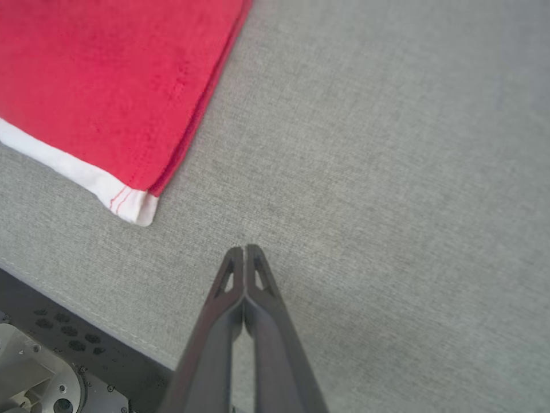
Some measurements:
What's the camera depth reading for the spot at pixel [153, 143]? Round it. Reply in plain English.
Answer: The spot at pixel [153, 143] appears at a camera distance of 5 inches.
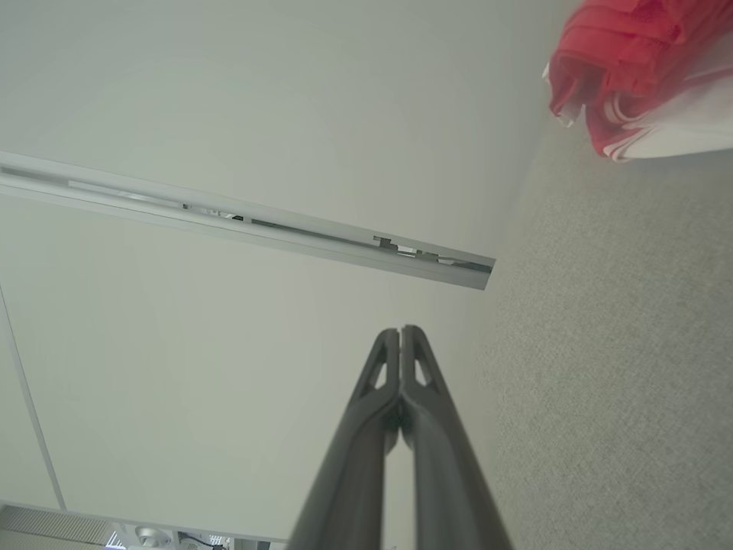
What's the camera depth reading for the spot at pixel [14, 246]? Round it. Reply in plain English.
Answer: The spot at pixel [14, 246] appears at a camera distance of 26 inches.
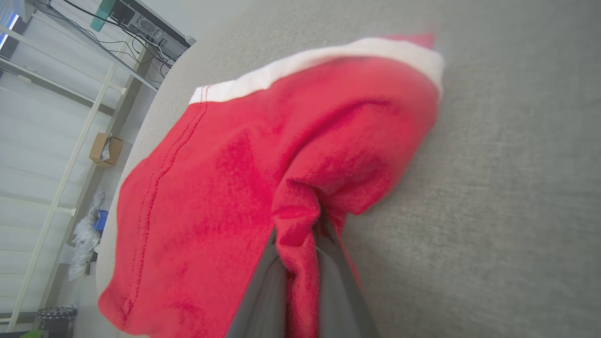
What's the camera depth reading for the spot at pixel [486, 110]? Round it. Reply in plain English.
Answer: The spot at pixel [486, 110] appears at a camera distance of 4 inches.
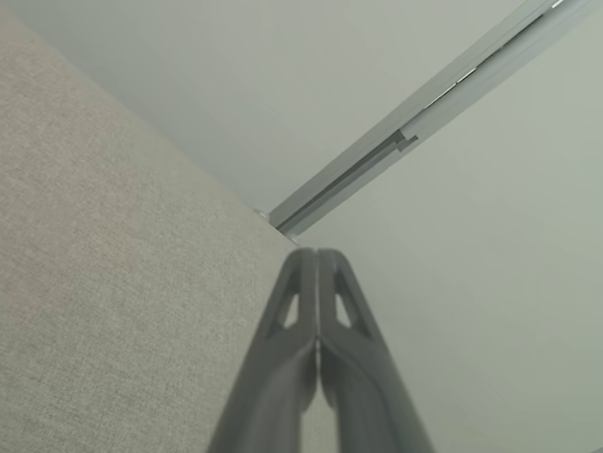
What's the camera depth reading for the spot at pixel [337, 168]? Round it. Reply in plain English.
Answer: The spot at pixel [337, 168] appears at a camera distance of 29 inches.
